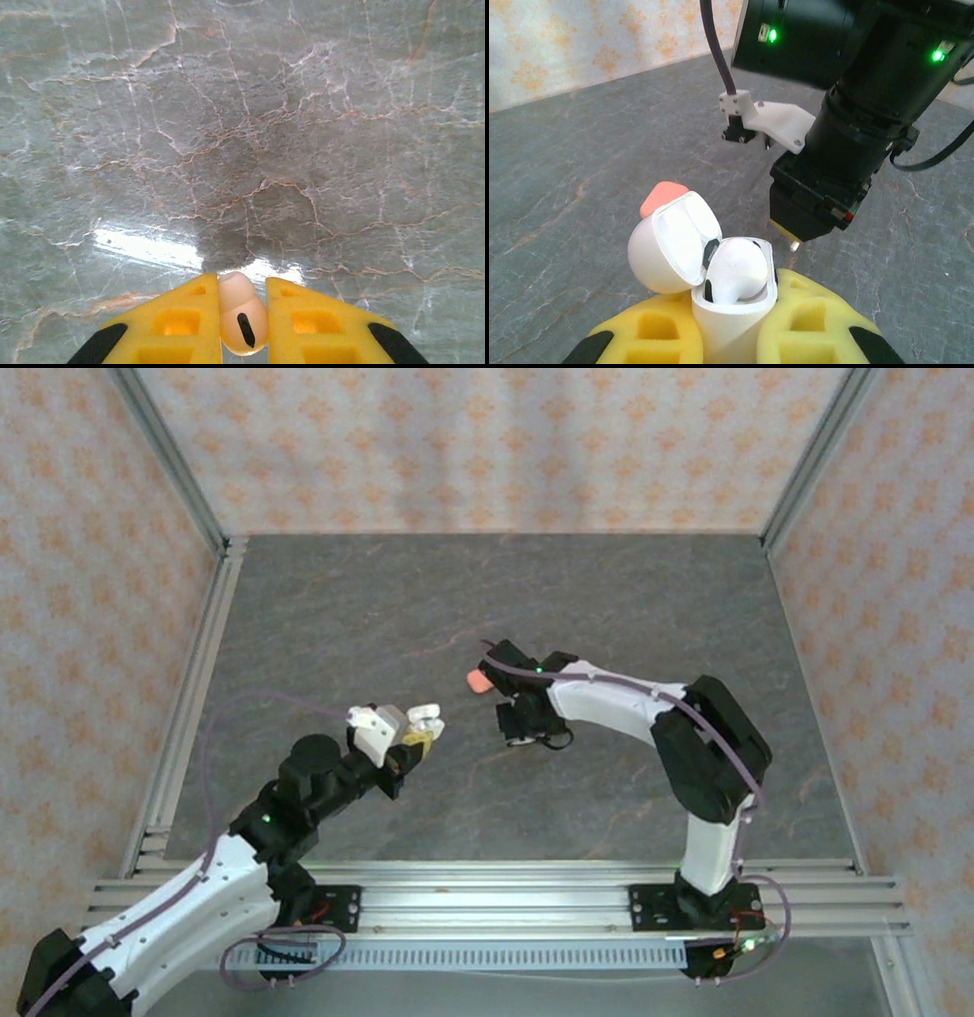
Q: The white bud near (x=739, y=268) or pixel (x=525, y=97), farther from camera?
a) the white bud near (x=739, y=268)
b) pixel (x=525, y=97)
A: b) pixel (x=525, y=97)
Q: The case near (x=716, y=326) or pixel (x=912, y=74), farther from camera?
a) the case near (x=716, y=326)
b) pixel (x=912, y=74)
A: b) pixel (x=912, y=74)
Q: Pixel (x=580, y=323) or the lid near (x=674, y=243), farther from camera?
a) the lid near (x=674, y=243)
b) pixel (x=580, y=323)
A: b) pixel (x=580, y=323)
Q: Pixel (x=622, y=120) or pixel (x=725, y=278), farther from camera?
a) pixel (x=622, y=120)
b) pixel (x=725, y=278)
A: a) pixel (x=622, y=120)
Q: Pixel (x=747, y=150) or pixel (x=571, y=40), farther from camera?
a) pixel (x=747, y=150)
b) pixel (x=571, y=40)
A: b) pixel (x=571, y=40)
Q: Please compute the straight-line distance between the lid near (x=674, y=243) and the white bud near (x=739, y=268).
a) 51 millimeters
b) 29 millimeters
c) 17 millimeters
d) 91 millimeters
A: c) 17 millimeters
